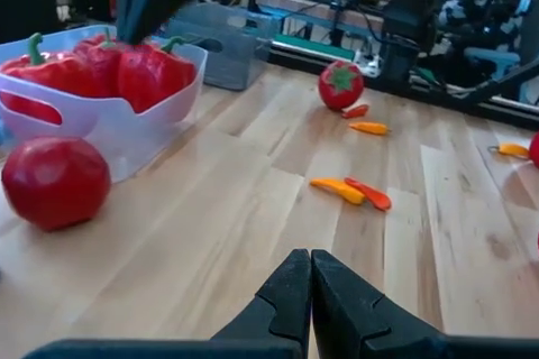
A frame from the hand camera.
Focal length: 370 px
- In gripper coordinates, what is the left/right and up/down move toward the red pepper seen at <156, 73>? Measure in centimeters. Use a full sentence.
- The sideways and vertical offset from the gripper's axis to the red pepper seen at <156, 73> is 12.9 cm left and 5.5 cm up.
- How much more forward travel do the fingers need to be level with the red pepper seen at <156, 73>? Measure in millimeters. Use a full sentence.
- The forward offset of the red pepper seen at <156, 73> from the gripper's fingertips along the approach axis is 272 mm.
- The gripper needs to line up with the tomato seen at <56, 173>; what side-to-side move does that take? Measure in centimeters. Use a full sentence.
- The left/right gap between the gripper fingers and the tomato seen at <56, 173> measures 15.5 cm left.
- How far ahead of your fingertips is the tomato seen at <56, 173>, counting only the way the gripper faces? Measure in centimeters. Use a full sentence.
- The gripper's remaining advance to be level with the tomato seen at <56, 173> is 13.0 cm.
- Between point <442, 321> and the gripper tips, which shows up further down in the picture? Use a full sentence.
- In the picture, point <442, 321> appears further down.
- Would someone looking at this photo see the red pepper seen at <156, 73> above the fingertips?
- Yes.
